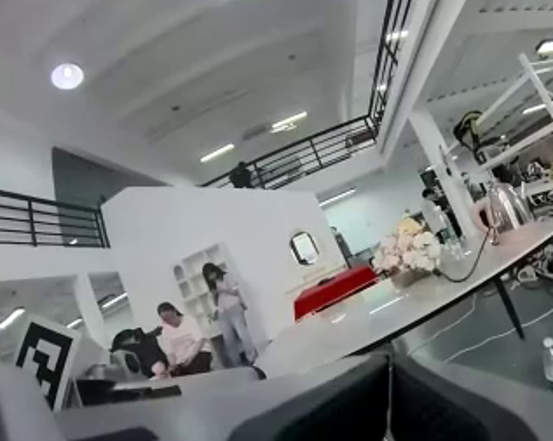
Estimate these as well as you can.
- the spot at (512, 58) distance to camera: 8.3 ft
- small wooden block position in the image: not visible
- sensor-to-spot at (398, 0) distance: 8.2 ft
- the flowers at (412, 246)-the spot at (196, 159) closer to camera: the flowers at (412, 246)
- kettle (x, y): (501, 204)
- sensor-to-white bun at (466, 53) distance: not in frame
